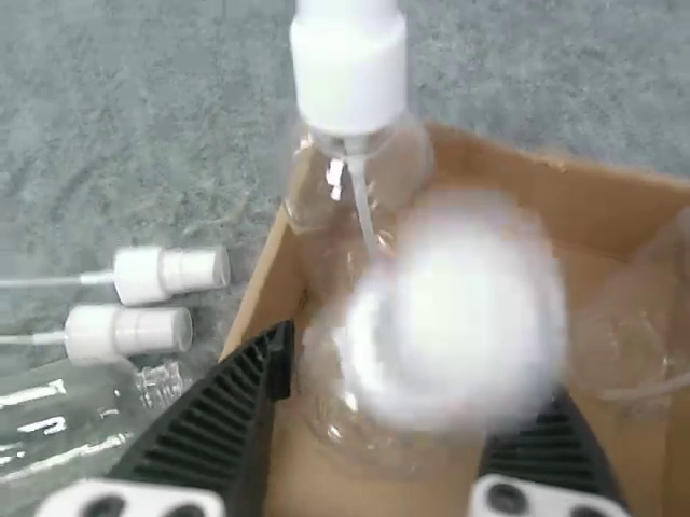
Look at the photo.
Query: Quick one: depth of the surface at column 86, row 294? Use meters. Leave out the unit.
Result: 0.222
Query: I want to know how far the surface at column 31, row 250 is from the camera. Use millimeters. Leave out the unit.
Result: 238
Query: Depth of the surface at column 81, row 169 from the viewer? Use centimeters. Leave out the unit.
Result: 26.3
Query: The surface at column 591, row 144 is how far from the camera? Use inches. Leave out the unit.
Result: 10.6
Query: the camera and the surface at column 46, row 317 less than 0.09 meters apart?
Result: no
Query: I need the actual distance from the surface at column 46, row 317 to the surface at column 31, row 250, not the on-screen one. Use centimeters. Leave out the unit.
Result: 4.2
